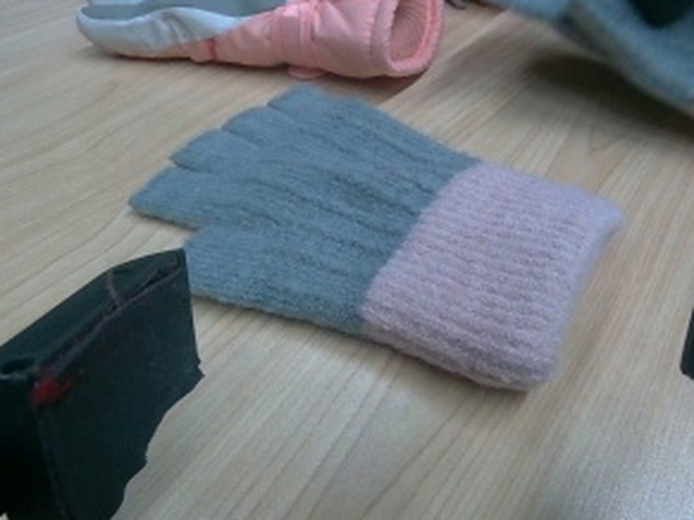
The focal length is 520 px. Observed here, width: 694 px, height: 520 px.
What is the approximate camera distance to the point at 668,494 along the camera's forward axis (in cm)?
11.3

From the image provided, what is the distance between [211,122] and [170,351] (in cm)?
18.0

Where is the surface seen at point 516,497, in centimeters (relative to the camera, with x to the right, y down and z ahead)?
(3.9, 5.5, 11.6)

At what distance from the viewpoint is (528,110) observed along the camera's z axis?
234mm

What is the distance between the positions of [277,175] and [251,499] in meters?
0.111

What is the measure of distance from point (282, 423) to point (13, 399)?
8.4cm

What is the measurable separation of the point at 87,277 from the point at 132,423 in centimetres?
11.7

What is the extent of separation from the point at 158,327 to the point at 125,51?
0.255 meters

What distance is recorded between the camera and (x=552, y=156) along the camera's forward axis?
0.208m

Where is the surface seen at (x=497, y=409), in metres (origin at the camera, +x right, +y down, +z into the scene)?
(0.039, 0.039, 0.132)

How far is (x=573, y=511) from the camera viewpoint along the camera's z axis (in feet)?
0.371

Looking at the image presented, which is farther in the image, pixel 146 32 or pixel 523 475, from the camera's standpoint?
pixel 146 32

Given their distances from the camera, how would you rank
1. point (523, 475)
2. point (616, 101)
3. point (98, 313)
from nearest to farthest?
point (98, 313)
point (523, 475)
point (616, 101)

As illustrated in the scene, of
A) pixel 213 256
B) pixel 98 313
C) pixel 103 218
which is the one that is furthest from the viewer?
pixel 103 218

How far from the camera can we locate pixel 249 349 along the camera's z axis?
0.497 feet

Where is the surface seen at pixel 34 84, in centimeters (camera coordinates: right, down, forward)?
(-16.0, -9.1, 28.0)

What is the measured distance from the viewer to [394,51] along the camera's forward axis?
0.793 ft

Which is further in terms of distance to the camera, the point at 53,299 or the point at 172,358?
the point at 53,299

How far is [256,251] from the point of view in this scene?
0.550ft

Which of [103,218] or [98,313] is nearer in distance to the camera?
[98,313]

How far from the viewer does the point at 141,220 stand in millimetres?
195

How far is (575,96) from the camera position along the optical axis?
24.2 centimetres

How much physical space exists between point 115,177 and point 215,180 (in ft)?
0.163
